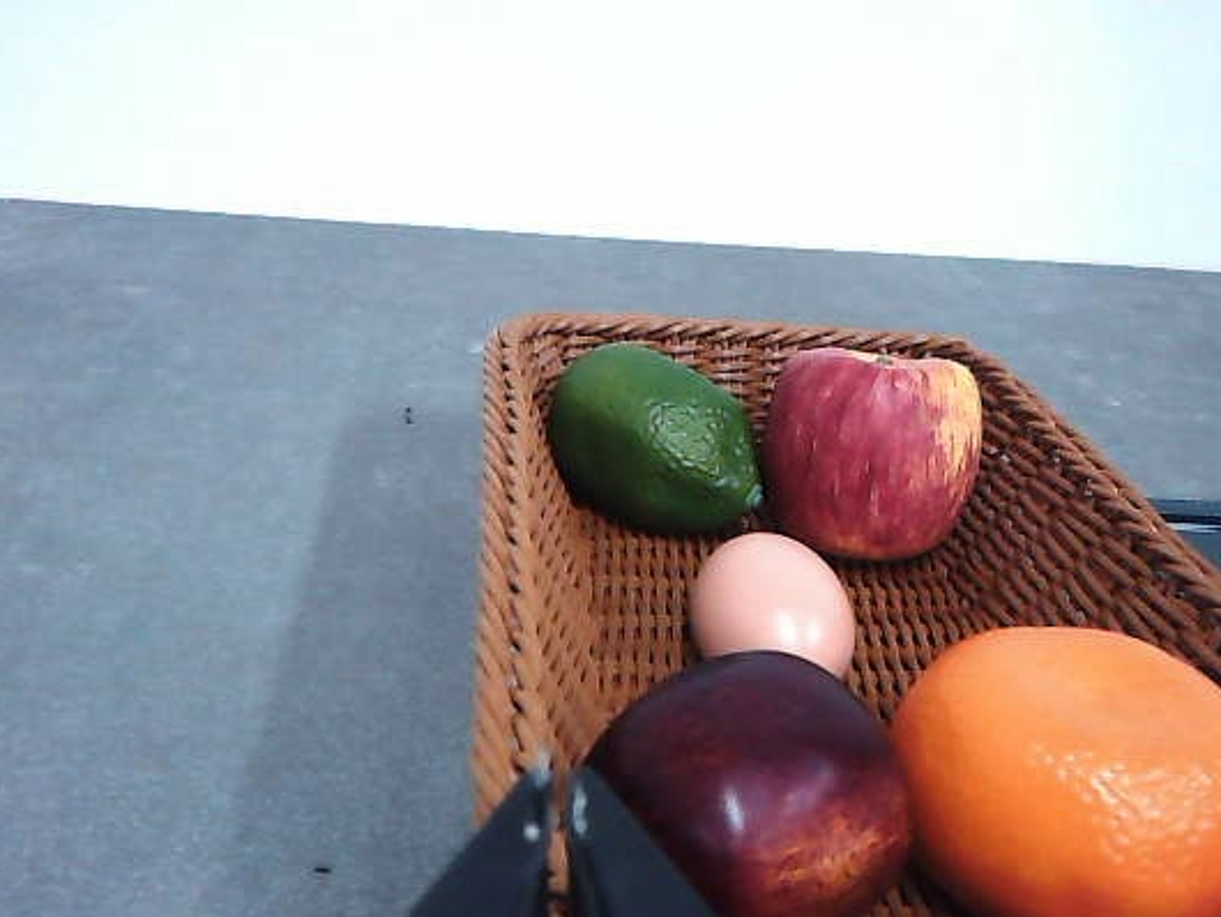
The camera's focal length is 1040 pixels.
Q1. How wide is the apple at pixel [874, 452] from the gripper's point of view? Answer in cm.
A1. 6.8 centimeters

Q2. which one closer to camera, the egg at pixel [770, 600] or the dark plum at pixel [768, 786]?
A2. the dark plum

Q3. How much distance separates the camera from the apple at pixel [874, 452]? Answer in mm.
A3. 330 millimeters

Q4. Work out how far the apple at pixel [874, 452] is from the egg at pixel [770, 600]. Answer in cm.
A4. 7.6 centimeters

